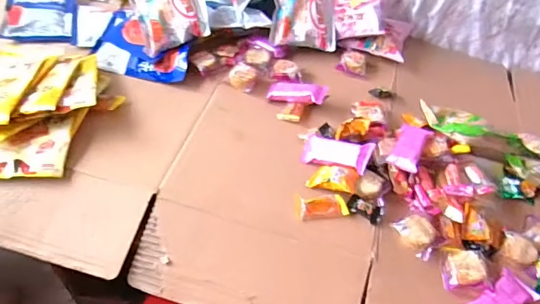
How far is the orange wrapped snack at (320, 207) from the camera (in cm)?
53.9
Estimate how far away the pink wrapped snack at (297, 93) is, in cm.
66.0
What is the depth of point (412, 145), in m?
0.578
